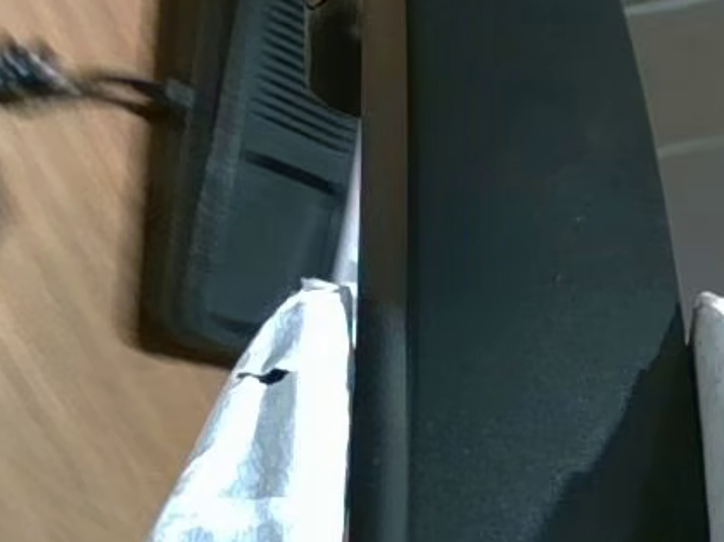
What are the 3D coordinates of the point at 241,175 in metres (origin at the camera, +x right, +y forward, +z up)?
(-0.038, 0.372, 0.030)

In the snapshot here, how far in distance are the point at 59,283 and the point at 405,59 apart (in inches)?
9.99

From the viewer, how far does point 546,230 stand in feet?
0.371

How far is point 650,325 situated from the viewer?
10.8cm

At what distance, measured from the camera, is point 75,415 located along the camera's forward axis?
352 millimetres

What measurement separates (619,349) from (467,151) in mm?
26

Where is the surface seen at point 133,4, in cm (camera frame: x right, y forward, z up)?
(-7.6, 39.5, 9.0)

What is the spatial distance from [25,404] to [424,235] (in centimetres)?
25.7

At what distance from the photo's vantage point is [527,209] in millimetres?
114

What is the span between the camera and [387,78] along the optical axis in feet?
0.413

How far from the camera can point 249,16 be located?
0.378 metres

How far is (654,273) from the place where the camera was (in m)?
0.112

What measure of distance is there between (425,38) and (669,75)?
94.0 centimetres

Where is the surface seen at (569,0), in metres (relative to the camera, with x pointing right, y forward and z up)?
(0.025, 0.135, 0.032)

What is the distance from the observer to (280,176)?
0.383 meters

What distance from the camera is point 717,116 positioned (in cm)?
109.2
